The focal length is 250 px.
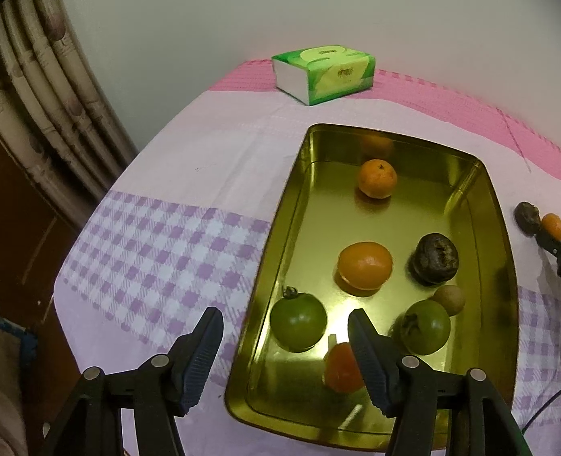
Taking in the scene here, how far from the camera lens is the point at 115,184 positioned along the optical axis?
282 millimetres

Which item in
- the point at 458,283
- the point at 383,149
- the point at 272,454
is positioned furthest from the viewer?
the point at 383,149

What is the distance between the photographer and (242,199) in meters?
0.232

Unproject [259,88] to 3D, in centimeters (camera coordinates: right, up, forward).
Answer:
(-3.6, 23.6, 37.1)

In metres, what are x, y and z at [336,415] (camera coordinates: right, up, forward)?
(0.037, -0.122, 0.125)

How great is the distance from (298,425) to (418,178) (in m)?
0.245

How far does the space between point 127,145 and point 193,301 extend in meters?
1.019

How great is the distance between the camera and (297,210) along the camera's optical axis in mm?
211

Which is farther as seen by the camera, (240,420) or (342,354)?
(342,354)

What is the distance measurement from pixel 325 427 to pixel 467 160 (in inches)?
9.95

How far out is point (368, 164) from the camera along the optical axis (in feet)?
0.672

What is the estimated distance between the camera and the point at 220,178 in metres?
0.253

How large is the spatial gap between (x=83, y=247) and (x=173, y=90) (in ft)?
1.919

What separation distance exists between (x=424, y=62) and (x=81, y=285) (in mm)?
633

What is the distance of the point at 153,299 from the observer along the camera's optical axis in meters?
0.187

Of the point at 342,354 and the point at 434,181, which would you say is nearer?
the point at 342,354

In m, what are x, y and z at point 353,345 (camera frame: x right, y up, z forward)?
(0.032, -0.051, 0.097)

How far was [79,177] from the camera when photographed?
0.709m

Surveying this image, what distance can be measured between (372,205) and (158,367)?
0.668 feet

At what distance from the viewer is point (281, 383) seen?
0.464 feet

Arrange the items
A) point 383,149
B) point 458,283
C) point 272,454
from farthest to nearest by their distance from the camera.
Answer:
point 383,149 → point 458,283 → point 272,454

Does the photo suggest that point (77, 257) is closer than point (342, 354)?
No

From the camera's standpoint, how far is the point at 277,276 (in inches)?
7.08
